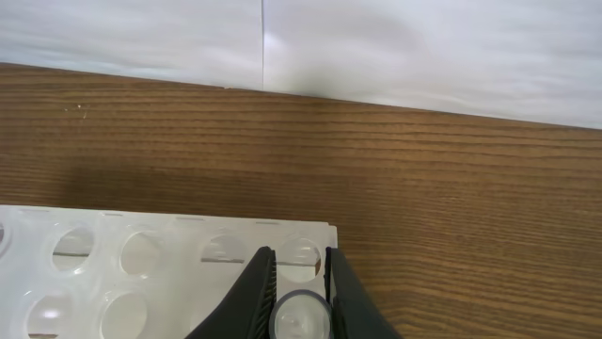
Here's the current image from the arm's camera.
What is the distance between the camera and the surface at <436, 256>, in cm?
approx. 22.4 centimetres

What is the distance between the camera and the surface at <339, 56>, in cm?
approx. 24.0 centimetres

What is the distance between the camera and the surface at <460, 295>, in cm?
approx. 21.3 centimetres

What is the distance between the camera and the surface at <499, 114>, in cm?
approx. 28.6 centimetres

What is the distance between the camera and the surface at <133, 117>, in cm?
approx. 25.3 centimetres

